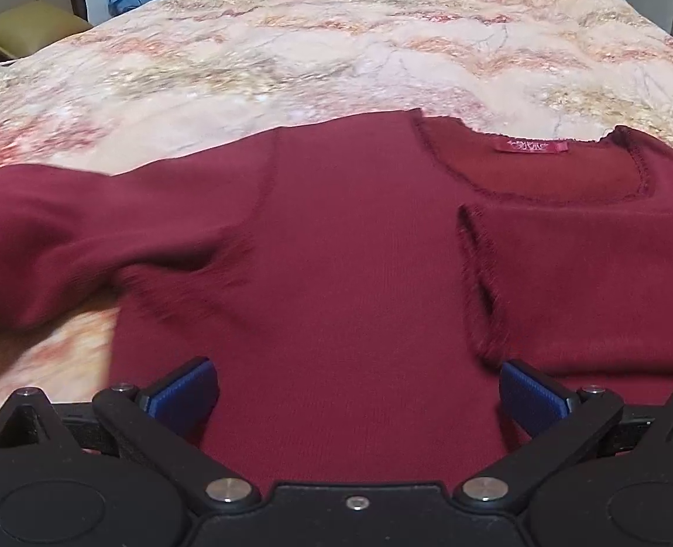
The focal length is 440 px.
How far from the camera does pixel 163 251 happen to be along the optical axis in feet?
0.626

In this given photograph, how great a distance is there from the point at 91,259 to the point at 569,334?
0.209 metres

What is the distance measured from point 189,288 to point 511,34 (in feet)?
2.111

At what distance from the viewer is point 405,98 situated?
1.147 ft

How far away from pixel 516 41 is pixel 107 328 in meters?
0.637

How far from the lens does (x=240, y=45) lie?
53.4cm

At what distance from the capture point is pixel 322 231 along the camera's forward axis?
0.208 metres

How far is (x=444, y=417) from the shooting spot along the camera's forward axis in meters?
0.142

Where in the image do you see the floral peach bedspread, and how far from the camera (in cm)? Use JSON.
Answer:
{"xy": [353, 48], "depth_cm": 49.4}

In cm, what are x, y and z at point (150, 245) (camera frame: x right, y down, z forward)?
(-8.6, -1.2, 19.1)

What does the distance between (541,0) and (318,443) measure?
4.369 feet

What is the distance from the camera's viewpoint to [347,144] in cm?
27.3

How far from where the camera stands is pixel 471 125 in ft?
1.025

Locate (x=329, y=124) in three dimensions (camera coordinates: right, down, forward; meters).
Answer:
(-0.005, -0.105, 0.298)

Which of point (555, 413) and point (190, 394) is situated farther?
point (190, 394)

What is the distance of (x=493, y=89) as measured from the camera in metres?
0.377

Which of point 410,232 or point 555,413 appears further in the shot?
point 410,232

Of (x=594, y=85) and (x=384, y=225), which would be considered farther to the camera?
(x=594, y=85)
